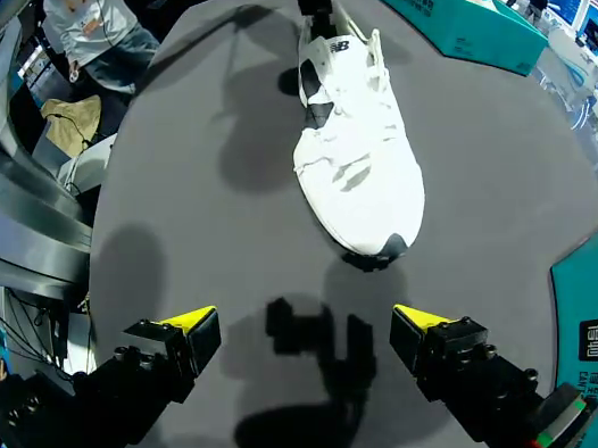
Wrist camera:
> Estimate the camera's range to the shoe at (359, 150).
16.6cm
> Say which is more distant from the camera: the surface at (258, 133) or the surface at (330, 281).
The surface at (258, 133)
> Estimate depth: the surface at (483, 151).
24.0cm
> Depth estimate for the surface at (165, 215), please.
25.0cm
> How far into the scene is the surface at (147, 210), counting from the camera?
25.5cm
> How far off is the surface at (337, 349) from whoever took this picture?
18.9cm
